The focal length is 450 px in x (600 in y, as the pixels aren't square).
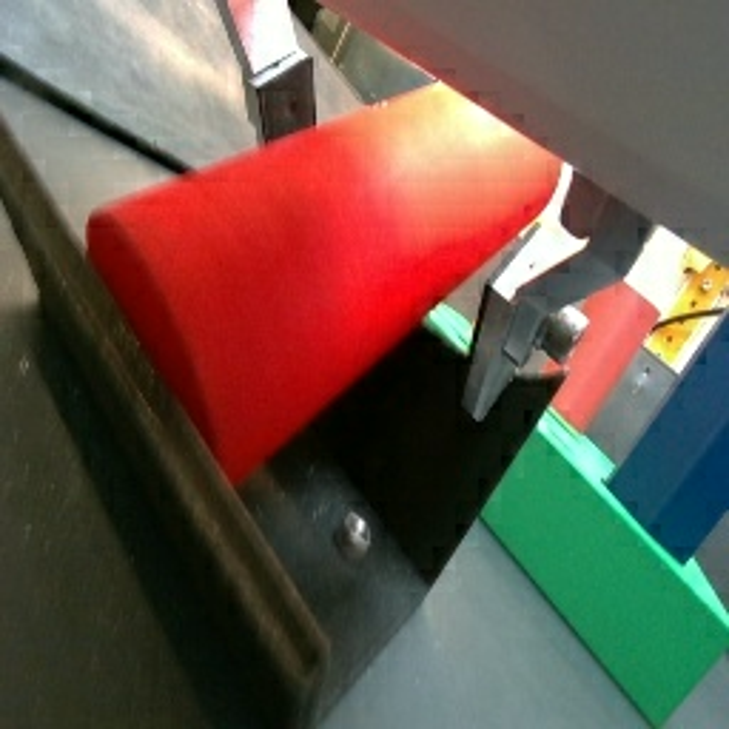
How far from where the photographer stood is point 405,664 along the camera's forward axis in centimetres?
12.6

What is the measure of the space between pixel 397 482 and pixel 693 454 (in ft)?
0.542

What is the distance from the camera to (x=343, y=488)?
0.504 feet

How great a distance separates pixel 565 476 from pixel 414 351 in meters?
0.124

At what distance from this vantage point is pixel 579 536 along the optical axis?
221mm

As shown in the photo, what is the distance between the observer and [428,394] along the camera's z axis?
0.486 ft

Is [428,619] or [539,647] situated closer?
[428,619]

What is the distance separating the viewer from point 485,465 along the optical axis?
140 millimetres

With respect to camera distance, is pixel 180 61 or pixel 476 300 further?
pixel 476 300

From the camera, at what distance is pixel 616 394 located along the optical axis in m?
0.502

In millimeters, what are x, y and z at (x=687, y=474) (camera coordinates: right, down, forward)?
(163, 41, 217)

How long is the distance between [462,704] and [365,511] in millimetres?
52

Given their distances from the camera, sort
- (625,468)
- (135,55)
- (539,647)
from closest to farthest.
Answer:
(539,647) → (625,468) → (135,55)

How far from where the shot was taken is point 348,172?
0.109 meters

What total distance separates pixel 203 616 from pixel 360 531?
0.050 meters

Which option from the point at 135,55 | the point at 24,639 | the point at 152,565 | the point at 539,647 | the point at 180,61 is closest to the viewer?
the point at 24,639

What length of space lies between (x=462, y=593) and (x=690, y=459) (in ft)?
0.438

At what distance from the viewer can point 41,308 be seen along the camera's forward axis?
124mm

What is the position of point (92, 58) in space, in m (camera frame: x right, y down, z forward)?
(-0.167, -0.145, 0.278)

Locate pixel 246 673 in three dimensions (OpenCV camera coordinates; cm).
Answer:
(-2.1, 4.4, 8.4)

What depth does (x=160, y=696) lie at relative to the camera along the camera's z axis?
0.079m

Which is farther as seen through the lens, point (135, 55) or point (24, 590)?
point (135, 55)

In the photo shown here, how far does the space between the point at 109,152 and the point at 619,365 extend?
400 millimetres
